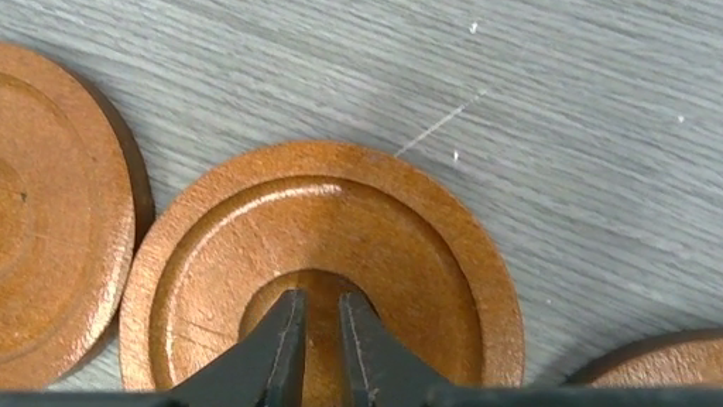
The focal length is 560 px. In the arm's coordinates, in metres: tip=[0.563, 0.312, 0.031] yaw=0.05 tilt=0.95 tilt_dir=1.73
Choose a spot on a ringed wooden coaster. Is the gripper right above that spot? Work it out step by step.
Ringed wooden coaster: pixel (325, 216)
Where the gripper would land: (321, 302)
Error right in the picture ≈ 0.002 m
Error up in the picture ≈ 0.023 m
Picture right, in the arm's axes = (cos(yaw), sin(yaw)) = (cos(0.05), sin(0.05)) = (0.999, 0.050)
Picture up, in the arm's axes = (-sin(yaw), cos(yaw)) = (-0.050, 0.999)
Move = error right × picture right + error up × picture up = 0.002 × (0.999, 0.050) + 0.023 × (-0.050, 0.999) = (0.001, 0.023) m
New position = tip + move = (0.563, 0.312) + (0.001, 0.023) = (0.564, 0.335) m
Distance to move = √(0.001² + 0.023²) = 0.023 m
Lined up (within 0.02 m)? 0.023 ≥ 0.02, so no
